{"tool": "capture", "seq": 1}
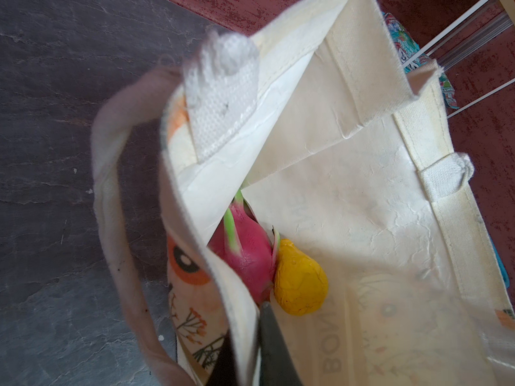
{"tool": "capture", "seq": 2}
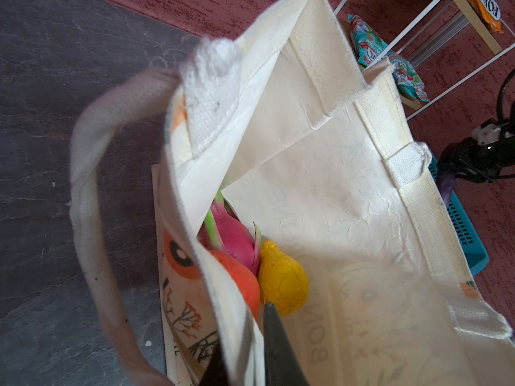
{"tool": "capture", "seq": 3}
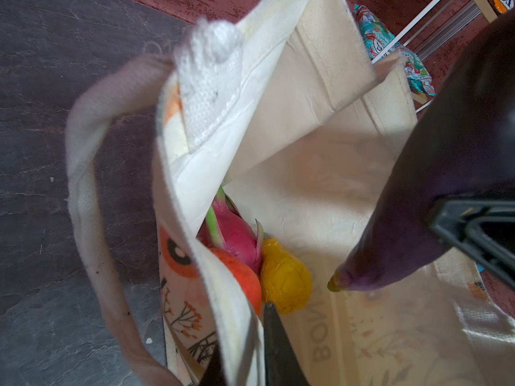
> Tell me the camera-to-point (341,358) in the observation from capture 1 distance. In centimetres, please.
~25.4 cm
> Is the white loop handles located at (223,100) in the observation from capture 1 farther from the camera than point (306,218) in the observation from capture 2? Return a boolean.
false
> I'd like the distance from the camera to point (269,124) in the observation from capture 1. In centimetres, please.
~11.5 cm
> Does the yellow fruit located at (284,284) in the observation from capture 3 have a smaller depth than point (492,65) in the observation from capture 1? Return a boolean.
true
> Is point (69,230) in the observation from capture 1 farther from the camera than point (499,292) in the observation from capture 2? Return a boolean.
false
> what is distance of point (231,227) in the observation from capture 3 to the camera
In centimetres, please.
~24.6 cm
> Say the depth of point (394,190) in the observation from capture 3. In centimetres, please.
~11.2 cm
